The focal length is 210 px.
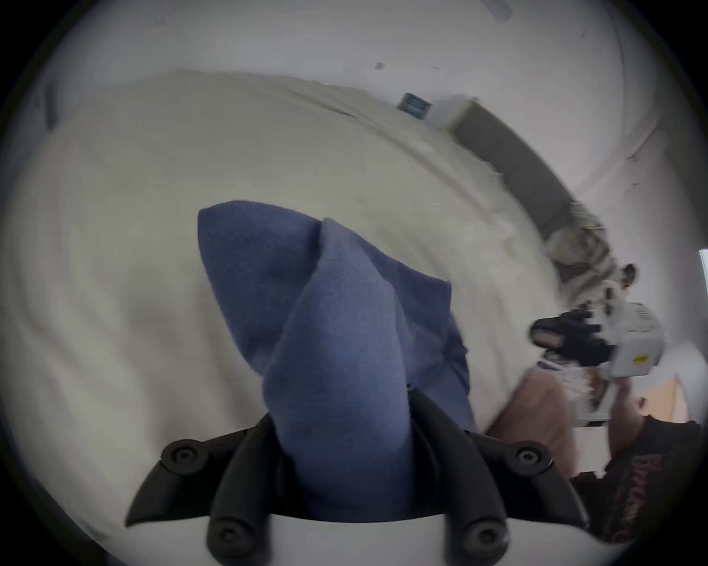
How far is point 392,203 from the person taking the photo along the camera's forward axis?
1.087ft

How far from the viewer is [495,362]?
28.8cm

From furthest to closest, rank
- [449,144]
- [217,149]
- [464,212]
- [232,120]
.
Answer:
[449,144], [464,212], [232,120], [217,149]

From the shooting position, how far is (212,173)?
203 mm

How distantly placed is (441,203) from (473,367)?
33.9cm

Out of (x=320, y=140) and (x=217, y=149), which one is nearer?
(x=217, y=149)

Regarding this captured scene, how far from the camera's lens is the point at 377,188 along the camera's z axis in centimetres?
33.2

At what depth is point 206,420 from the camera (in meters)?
0.12

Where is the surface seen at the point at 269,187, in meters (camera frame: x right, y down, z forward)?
(-0.107, -0.121, 0.233)

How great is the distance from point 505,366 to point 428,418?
0.35 m

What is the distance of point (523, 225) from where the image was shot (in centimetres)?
68.1

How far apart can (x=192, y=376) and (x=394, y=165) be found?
1.579 feet

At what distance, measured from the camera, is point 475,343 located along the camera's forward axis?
28.3 centimetres

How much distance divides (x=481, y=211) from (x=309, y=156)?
0.50m

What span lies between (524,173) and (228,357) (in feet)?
3.90

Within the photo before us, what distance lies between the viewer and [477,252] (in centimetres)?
40.2

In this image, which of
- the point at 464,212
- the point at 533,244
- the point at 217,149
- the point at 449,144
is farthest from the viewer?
the point at 449,144

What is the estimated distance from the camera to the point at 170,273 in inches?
5.68

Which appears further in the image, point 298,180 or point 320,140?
point 320,140

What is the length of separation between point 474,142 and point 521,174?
33.4 centimetres

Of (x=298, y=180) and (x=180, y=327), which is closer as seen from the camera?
(x=180, y=327)

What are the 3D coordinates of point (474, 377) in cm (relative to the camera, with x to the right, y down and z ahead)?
(17.6, 13.8, 25.6)

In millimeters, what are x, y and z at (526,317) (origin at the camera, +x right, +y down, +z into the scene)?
(422, 82, 401)
